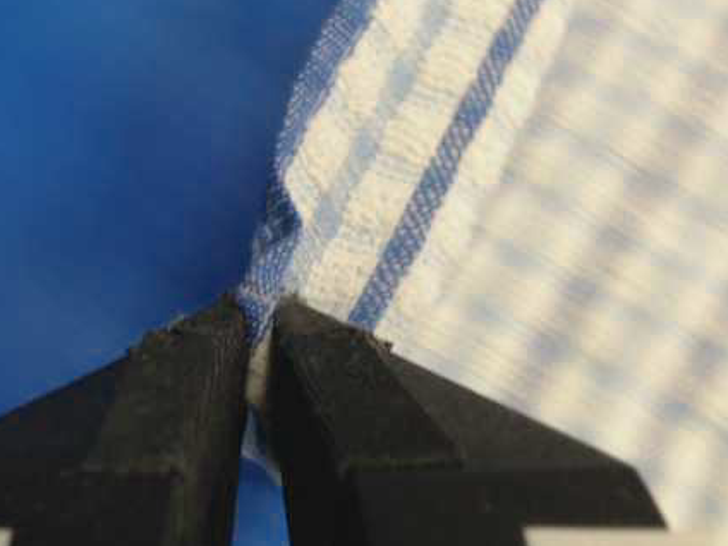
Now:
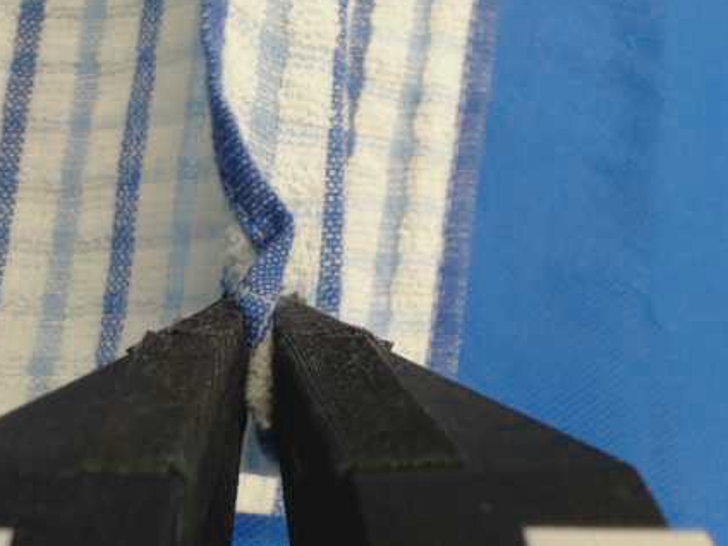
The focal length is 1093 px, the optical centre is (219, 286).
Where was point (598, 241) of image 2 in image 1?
out of view
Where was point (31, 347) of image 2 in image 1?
out of view
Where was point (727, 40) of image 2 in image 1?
out of view
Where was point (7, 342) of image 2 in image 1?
out of view
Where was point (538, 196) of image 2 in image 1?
out of view
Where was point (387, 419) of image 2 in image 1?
on the gripper
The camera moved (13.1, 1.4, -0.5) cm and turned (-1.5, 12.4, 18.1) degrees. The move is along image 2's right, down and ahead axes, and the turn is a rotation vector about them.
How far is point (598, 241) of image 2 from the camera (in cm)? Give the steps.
Match in image 1: out of view, so can't triangulate
Depth: about 23.8 cm
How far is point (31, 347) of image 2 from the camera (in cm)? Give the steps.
Match in image 1: out of view, so can't triangulate
Depth: about 21.8 cm
